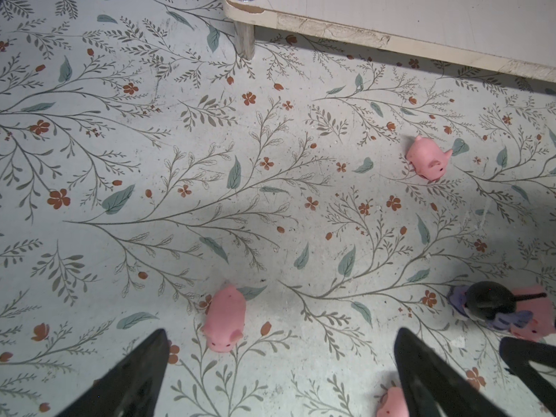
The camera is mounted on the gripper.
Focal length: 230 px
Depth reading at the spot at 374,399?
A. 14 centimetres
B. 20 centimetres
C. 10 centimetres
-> B
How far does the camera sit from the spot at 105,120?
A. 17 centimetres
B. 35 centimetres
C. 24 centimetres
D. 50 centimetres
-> C
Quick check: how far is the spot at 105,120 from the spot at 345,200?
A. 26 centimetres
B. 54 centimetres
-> A
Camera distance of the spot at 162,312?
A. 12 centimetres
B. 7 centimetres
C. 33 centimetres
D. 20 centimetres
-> D
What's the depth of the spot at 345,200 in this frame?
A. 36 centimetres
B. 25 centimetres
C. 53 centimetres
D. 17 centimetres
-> B
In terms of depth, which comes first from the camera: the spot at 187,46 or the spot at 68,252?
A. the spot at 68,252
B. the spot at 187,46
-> A
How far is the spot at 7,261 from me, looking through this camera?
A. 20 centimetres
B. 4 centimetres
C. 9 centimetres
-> A
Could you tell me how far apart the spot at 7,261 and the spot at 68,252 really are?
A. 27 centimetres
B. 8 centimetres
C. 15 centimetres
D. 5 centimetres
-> D
